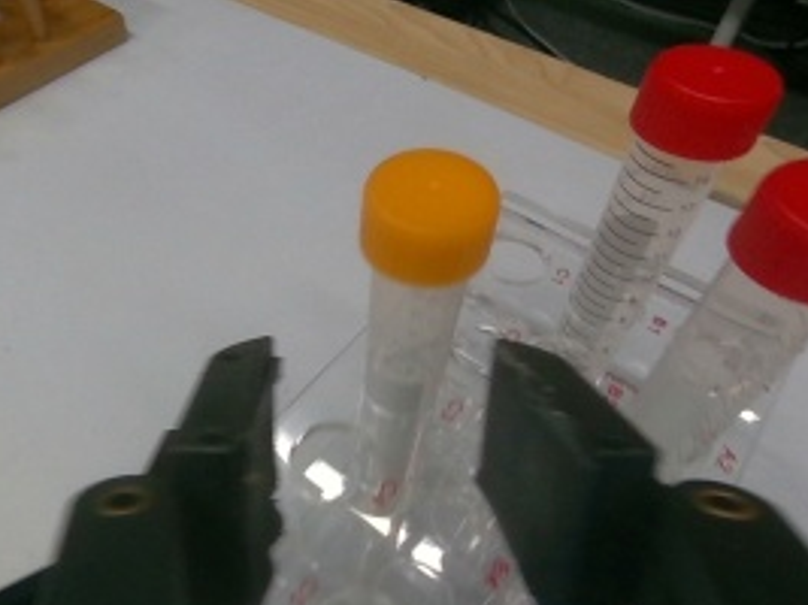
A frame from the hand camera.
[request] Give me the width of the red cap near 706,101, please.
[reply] 2.0 centimetres.
